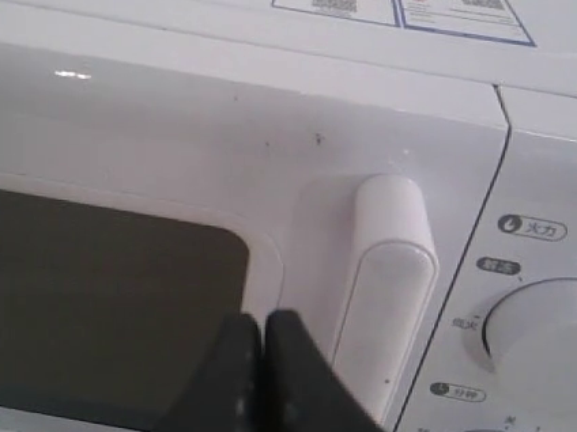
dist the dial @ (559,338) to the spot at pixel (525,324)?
10 mm
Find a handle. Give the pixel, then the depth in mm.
(389,277), 171 mm
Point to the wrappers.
I can't see the wrappers here.
